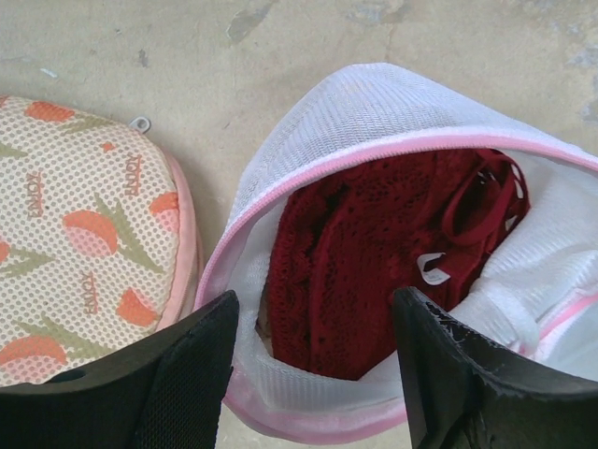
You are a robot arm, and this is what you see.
which is deeper pixel (65, 209) or pixel (436, 390)
A) pixel (436, 390)
B) pixel (65, 209)

B) pixel (65, 209)

which is deeper pixel (417, 32) or pixel (565, 172)
A) pixel (417, 32)
B) pixel (565, 172)

A) pixel (417, 32)

which is deeper pixel (226, 209) or pixel (421, 223)
A) pixel (226, 209)
B) pixel (421, 223)

A) pixel (226, 209)

please estimate depth for pixel (323, 338)
A) 1.8 inches
B) 3.3 inches
C) 11.5 inches
D) 6.2 inches

D) 6.2 inches

What's the distance between pixel (65, 209) and pixel (417, 32)?
A) 4.9 inches
B) 9.0 inches
C) 2.7 inches

B) 9.0 inches

Not the pixel distance, the real one: how far is pixel (436, 390) from pixel (421, 223)?
A) 3.2 inches
B) 1.5 inches

A) 3.2 inches

Could you tell me how far apart pixel (226, 209) and pixel (323, 338) really are?
A) 10.9 inches
B) 7.1 inches
C) 4.7 inches

C) 4.7 inches

